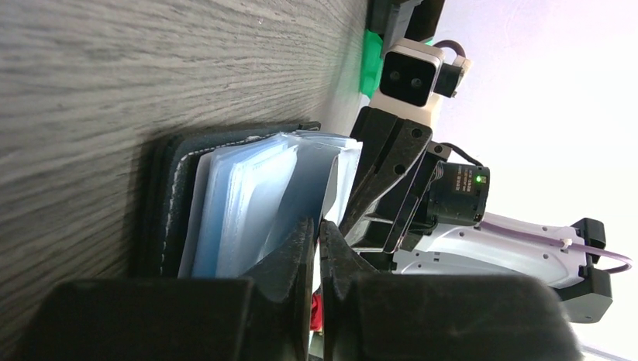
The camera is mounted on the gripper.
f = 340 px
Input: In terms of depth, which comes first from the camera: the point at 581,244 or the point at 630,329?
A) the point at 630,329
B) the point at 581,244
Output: B
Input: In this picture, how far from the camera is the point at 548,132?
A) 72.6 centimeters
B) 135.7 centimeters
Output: A
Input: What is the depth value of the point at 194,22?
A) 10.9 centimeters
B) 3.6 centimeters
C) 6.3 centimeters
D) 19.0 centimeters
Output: C
